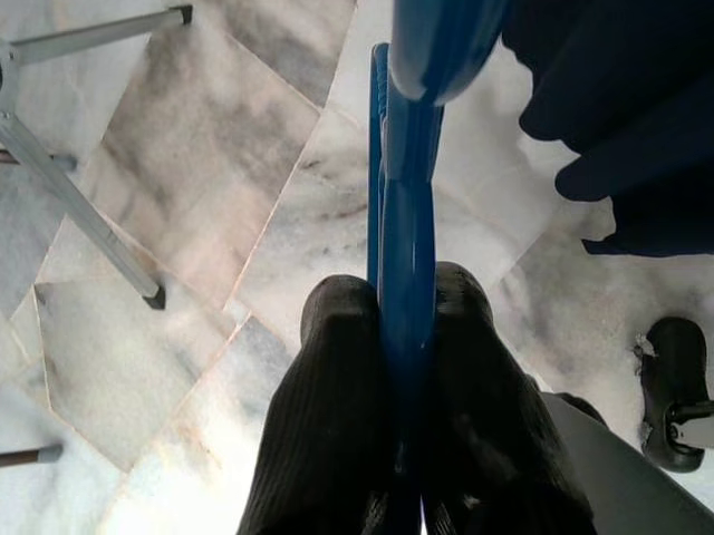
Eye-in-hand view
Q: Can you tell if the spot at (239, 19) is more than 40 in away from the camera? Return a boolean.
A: false
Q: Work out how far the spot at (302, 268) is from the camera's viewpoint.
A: 25.8 in
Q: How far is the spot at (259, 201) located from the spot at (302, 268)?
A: 4.7 in
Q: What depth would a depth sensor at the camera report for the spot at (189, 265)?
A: 26.9 in
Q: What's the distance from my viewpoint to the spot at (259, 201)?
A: 26.2 in
